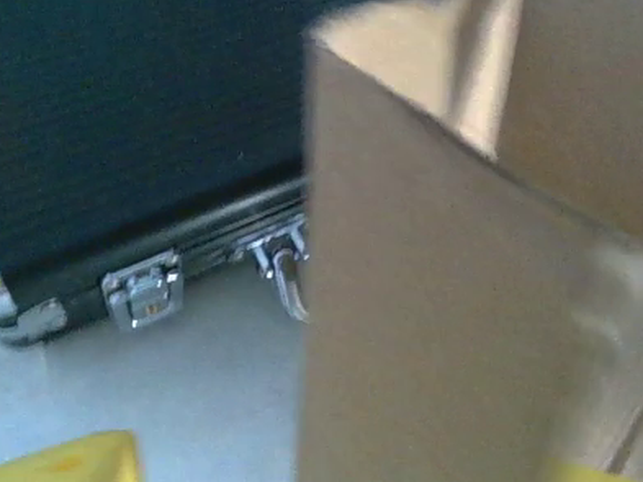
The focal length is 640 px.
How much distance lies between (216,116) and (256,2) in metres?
0.054

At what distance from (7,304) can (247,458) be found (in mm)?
100

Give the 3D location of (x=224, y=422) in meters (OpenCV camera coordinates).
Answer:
(-0.035, 0.066, 0.232)

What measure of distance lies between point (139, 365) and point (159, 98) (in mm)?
98

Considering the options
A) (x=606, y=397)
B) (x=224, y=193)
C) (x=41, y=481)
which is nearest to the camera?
(x=41, y=481)

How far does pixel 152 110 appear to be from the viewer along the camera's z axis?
208 mm

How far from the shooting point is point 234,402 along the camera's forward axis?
0.236 m

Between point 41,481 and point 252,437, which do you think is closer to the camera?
point 41,481

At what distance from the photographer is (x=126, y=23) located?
220mm

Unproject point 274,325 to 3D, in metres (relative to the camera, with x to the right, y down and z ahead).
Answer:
(-0.019, 0.033, 0.251)

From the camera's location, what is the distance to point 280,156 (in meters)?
0.211

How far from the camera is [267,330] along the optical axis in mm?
250

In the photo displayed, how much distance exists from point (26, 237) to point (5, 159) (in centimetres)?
2.8

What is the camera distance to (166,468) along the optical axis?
0.728 feet

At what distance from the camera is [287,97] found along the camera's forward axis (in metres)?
0.220

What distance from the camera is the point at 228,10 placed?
23.1cm

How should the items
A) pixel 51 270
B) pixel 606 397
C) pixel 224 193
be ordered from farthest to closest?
pixel 606 397, pixel 224 193, pixel 51 270

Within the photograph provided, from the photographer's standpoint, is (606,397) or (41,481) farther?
(606,397)

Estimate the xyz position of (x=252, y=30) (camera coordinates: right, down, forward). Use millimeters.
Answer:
(-25, -76, 229)

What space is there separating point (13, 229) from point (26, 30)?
0.248ft

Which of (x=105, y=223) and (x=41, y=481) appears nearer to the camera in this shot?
(x=41, y=481)

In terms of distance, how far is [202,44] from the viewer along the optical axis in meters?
0.222

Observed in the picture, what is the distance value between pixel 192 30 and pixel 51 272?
0.099 m
